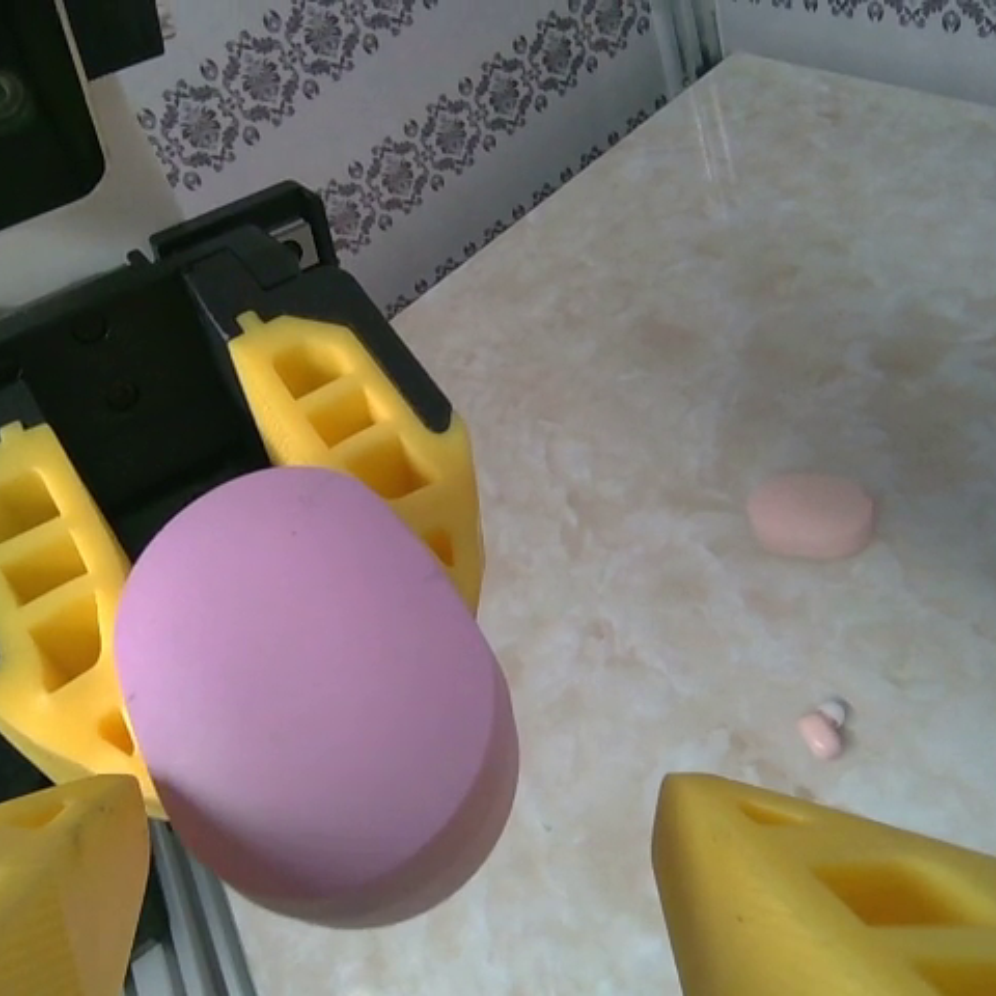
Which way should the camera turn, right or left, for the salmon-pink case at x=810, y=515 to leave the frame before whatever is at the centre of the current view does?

left

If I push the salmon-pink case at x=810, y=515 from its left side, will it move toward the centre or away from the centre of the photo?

away from the centre

